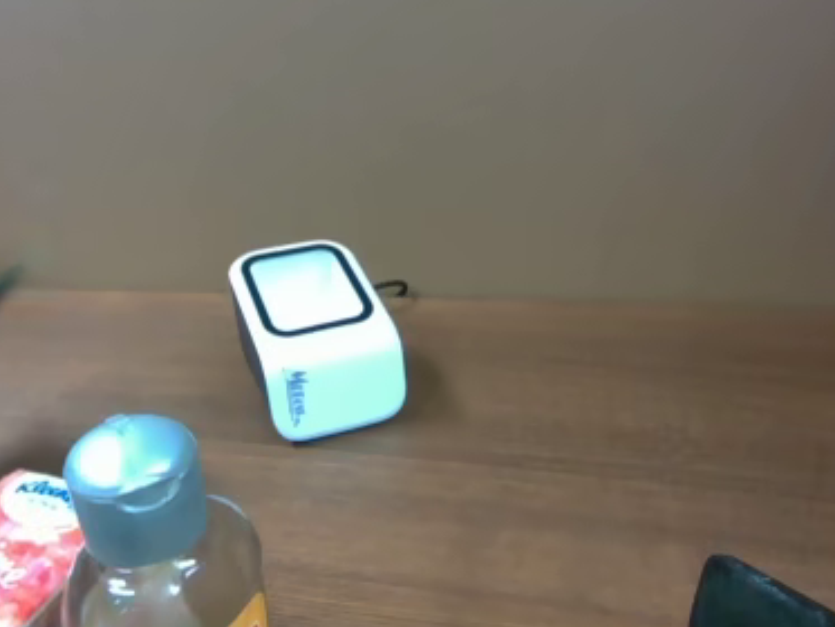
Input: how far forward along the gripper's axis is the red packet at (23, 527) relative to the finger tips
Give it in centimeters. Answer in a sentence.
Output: Looking down the gripper's axis, the fingertips are behind the red packet at (23, 527) by 10.9 cm.
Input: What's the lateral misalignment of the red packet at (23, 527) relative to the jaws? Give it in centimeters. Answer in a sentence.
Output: Taken left-right from the claw, the red packet at (23, 527) is located 10.1 cm left.
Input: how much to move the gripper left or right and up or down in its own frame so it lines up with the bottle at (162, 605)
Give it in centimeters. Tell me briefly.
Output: The gripper should go 4.3 cm left and 6.3 cm down.
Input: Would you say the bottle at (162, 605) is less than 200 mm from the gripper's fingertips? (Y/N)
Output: Y
